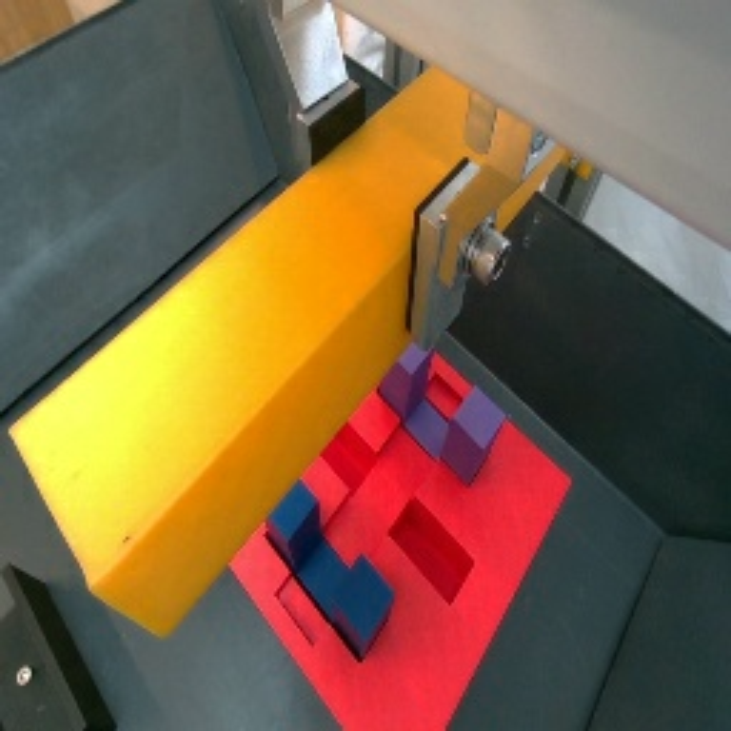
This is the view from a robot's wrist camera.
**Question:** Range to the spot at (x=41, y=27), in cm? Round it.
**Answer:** I'd estimate 80 centimeters.

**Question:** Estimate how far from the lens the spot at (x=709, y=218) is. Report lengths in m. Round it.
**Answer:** I'd say 0.06 meters.

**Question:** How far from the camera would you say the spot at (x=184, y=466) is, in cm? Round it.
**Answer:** I'd say 10 centimeters.

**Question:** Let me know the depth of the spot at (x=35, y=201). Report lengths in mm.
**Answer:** Its depth is about 455 millimeters.

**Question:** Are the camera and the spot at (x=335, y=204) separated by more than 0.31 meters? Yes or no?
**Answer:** No.

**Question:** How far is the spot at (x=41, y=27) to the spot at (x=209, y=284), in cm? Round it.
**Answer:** Just about 98 centimeters.

